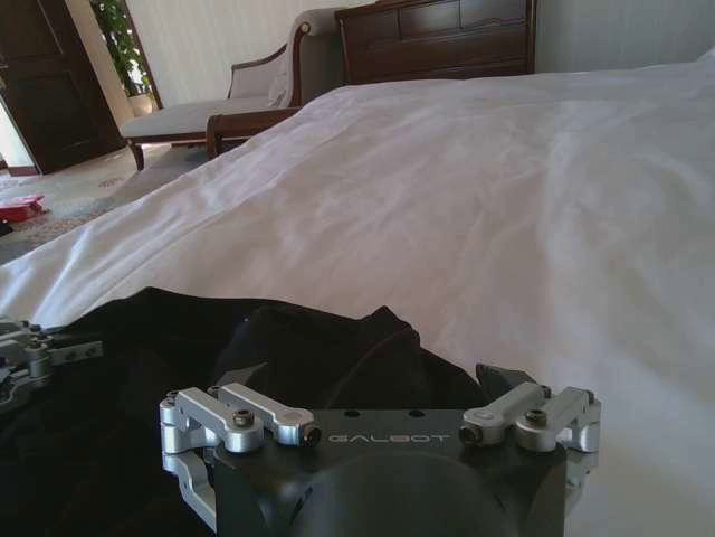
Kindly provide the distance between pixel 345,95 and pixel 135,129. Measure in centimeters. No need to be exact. 283
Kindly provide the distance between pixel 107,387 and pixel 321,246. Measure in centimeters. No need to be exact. 26
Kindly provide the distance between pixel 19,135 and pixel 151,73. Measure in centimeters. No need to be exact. 129
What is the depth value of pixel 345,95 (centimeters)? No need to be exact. 124
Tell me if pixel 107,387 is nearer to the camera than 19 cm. no
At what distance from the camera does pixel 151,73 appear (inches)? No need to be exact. 155
